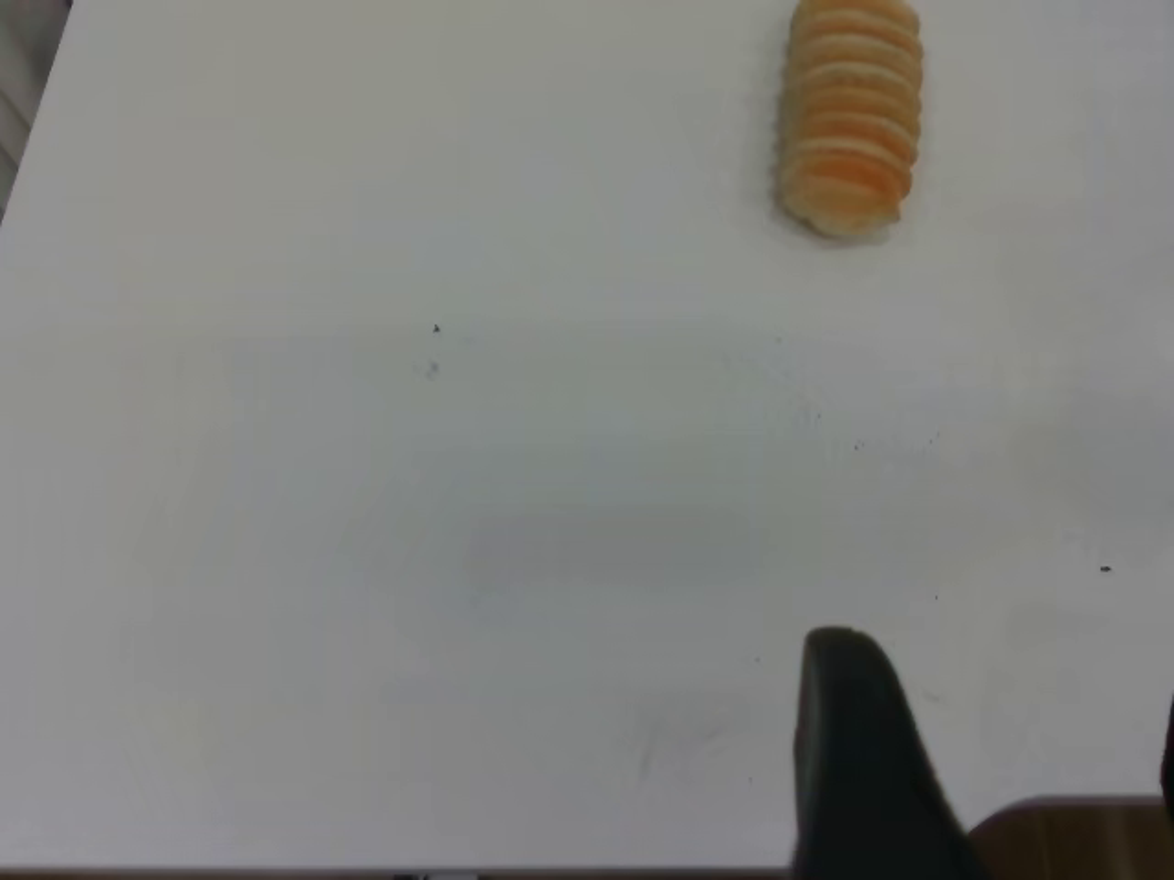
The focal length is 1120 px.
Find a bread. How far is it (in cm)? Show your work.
Pixel: (852, 116)
Edges: (779, 117), (920, 121)
Size in the image = √((920 − 779)² + (121 − 117)²) = 141 px
Physical size ≈ 6.5 cm
Distance from the camera = focal length × physical size ÷ size in the image = 1120 × 6.5 ÷ 141 = 51.6 cm
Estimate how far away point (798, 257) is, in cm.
52.9
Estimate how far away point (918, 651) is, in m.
0.440
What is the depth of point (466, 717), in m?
0.431
